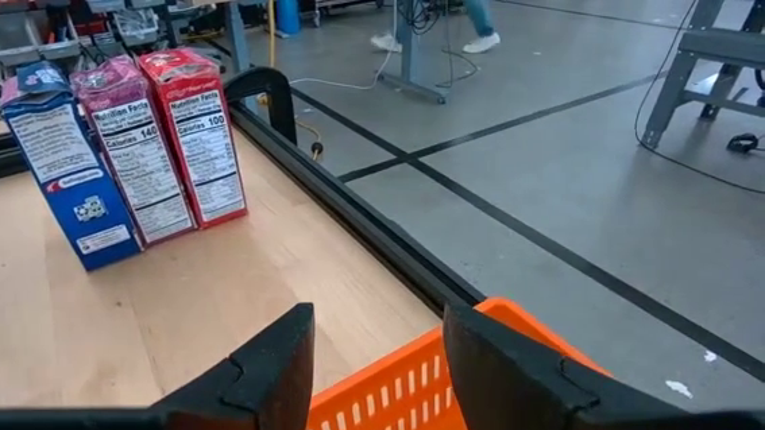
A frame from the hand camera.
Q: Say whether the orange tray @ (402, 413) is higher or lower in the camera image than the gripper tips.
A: lower
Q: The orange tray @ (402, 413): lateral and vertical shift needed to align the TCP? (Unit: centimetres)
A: right by 1.9 centimeters, down by 8.0 centimeters
